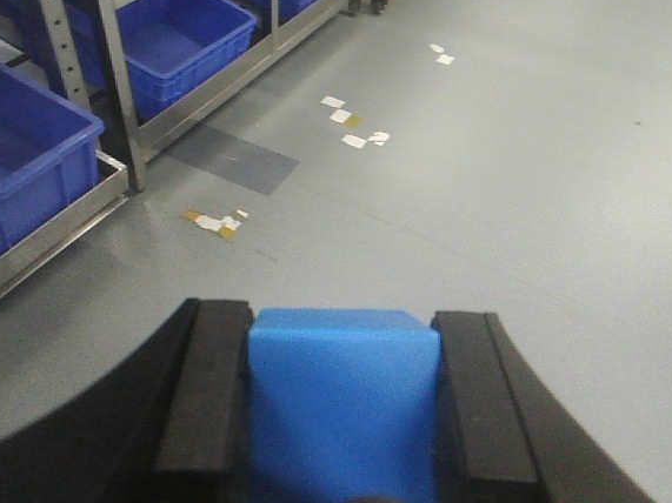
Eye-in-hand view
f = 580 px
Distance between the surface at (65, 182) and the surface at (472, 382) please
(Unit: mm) Approx. 1145 millimeters.
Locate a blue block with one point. (341, 414)
